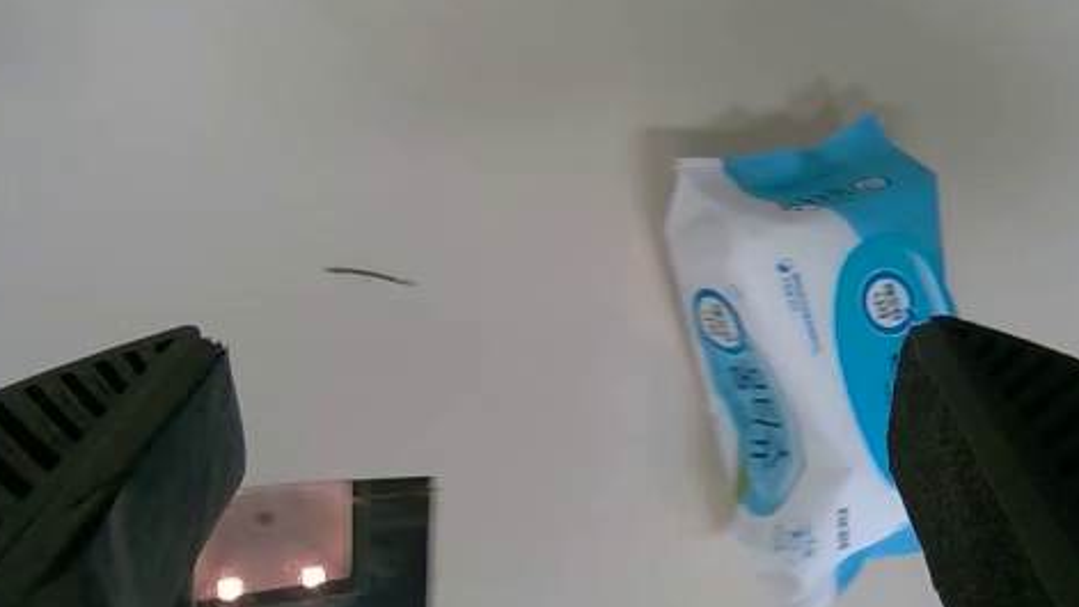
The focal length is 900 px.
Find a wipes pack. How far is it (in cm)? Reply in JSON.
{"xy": [777, 379], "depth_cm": 25.0}
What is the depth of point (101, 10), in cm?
20.0
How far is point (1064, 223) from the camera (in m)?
0.376
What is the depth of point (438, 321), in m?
0.243
